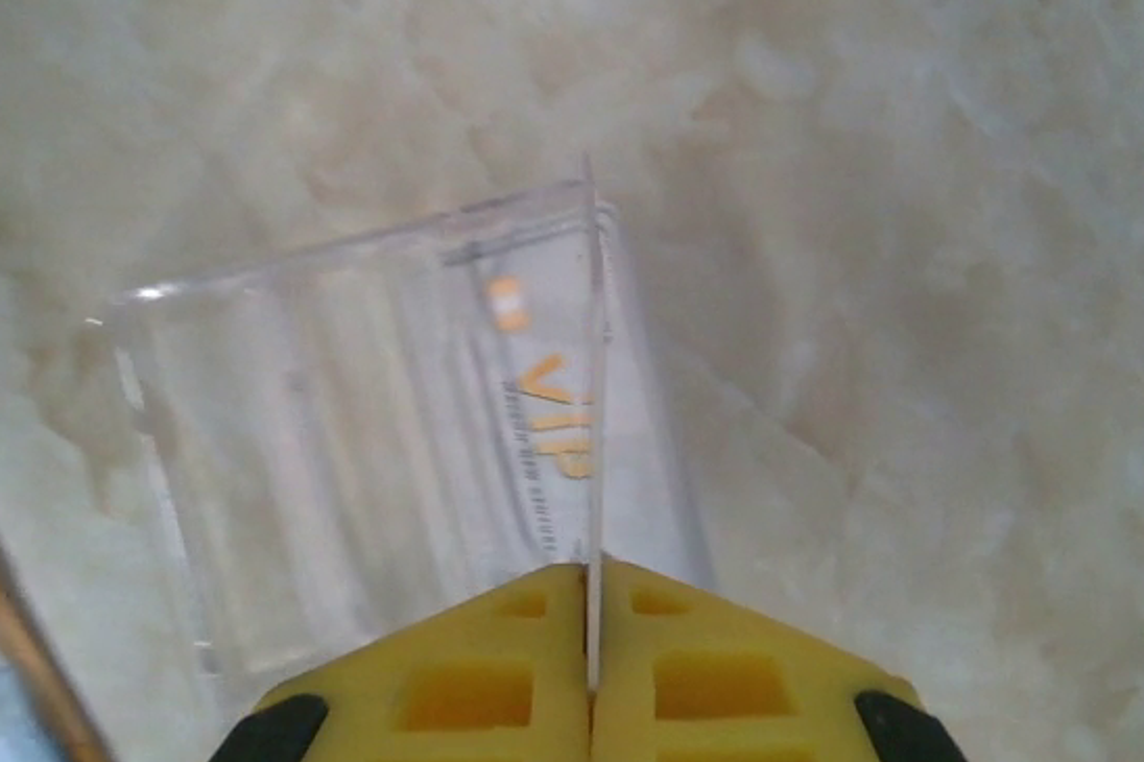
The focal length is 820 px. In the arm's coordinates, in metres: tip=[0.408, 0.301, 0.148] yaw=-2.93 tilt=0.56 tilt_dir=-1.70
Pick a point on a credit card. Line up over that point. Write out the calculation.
Credit card: at (589, 416)
Going straight down, the gripper lands at: (494, 485)
Error right in the picture ~ 0.017 m
Error up in the picture ~ 0.016 m
Picture right, in the arm's axes = (cos(yaw), sin(yaw)) = (cos(-2.93), sin(-2.93)) = (-0.978, -0.210)
Picture up, in the arm's axes = (-sin(yaw), cos(yaw)) = (0.210, -0.978)
Move = error right * picture right + error up * picture up = 0.017 * (-0.978, -0.210) + 0.016 * (0.210, -0.978) = (-0.013, -0.019) m
Goal = tip + move = (0.408, 0.301) + (-0.013, -0.019) = (0.395, 0.282) m
Distance to move = sqrt((-0.013)**2 + (-0.019)**2) = 0.023 m
Lined up to begin with (within 0.02 m)? 0.023 >= 0.02, so no
